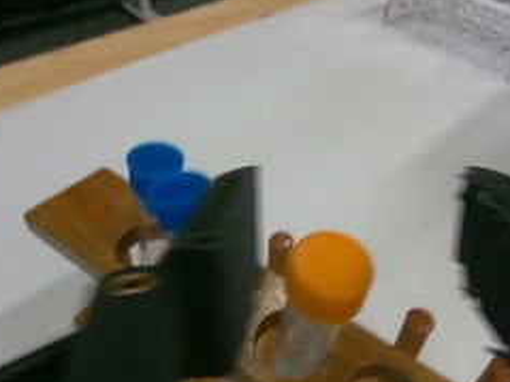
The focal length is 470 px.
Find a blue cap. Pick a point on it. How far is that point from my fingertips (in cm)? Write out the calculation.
Where the fingertips would meet: at (357, 219), depth ≈ 11.4 cm
Blue cap: at (178, 193), depth ≈ 12.7 cm
Ahead = object depth − fingertip depth = 12.7 − 11.4 = 1.3 cm
Right of the fingertips ≈ -4.8 cm
Down from the fingertips ≈ -0.6 cm
Total distance = √(ahead² + right² + down²) = √(1.3² + (-4.8)² + (-0.6)²) = 5.0 cm
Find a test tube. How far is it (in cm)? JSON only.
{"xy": [329, 263], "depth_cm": 11.2}
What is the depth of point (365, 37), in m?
0.49
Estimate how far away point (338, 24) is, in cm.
50.6
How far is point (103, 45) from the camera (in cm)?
46.1
